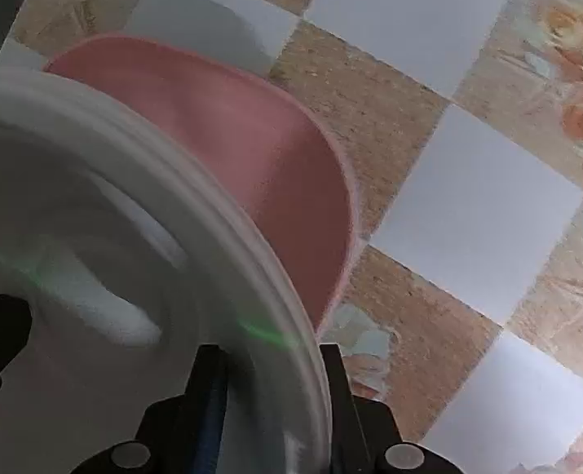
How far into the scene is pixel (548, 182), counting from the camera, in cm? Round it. 18 centimeters.
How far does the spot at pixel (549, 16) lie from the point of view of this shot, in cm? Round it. About 17 centimeters.
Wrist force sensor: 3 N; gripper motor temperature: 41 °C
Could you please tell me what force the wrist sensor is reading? The wrist force sensor is reading 3 N.
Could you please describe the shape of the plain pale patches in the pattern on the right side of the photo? The plain pale patches are square.
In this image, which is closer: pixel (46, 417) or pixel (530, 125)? I'd say pixel (46, 417).
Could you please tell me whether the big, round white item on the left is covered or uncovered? Uncovered
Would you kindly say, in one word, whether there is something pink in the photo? Yes
